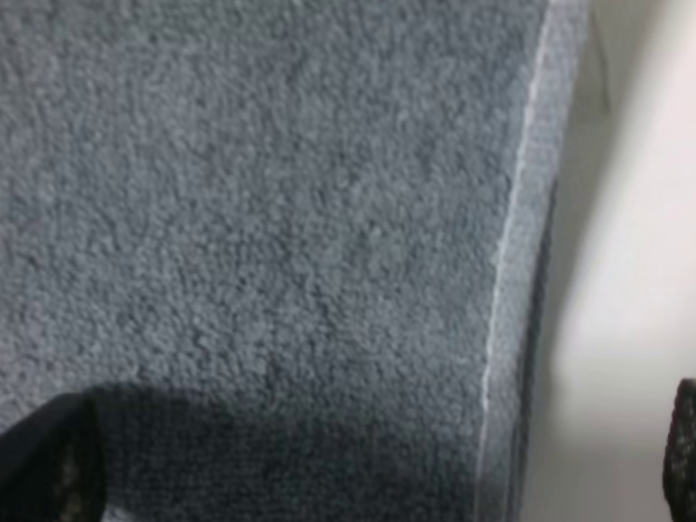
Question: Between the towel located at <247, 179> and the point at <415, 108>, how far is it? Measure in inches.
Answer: 1.1 inches

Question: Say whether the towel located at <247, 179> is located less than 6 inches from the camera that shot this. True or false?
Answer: True

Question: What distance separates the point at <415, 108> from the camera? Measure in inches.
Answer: 4.3 inches

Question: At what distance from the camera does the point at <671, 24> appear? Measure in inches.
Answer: 4.6 inches

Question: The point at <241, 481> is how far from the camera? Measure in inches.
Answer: 5.1 inches

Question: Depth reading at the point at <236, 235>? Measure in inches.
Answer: 4.6 inches

